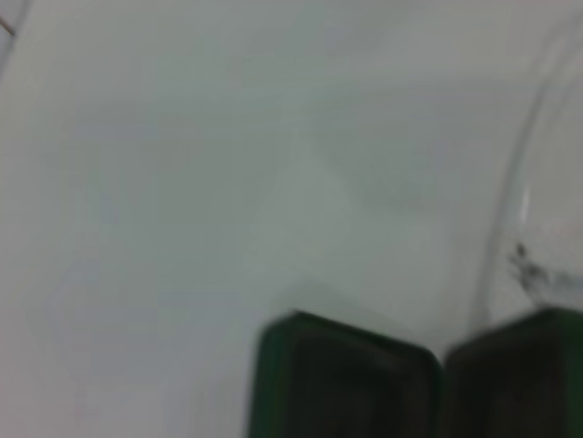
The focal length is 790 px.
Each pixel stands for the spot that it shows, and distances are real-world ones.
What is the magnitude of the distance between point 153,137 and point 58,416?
13.0 cm

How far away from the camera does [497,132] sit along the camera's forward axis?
310 mm

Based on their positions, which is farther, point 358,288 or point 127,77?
point 127,77

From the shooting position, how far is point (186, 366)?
30.9cm

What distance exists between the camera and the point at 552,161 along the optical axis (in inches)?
11.71

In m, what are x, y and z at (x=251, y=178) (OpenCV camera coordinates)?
(-0.017, -0.017, 0.337)

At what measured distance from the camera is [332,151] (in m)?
0.330

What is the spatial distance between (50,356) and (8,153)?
115mm

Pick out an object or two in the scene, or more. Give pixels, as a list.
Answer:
- glasses (515,190)
- open case (437,411)

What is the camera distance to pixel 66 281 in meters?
0.344

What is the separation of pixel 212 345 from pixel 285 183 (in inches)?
2.89

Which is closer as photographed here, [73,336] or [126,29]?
[73,336]

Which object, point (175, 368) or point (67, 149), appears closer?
point (175, 368)

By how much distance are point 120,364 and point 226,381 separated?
48 mm

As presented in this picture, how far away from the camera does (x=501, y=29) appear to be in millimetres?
329

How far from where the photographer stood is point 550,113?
1.004 feet

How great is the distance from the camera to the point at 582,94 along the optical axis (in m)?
0.305

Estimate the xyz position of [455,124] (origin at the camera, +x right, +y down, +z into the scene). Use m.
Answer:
(0.064, -0.037, 0.317)
